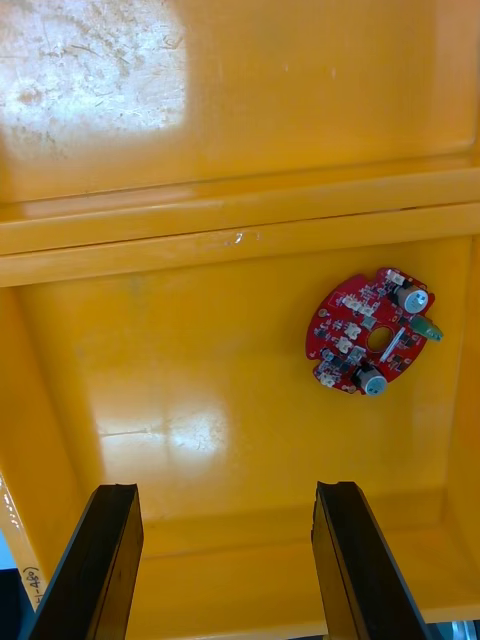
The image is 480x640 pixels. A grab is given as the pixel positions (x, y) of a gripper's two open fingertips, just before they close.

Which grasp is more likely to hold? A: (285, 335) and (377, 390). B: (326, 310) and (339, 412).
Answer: A

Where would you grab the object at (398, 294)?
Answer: [[328, 276], [430, 342]]

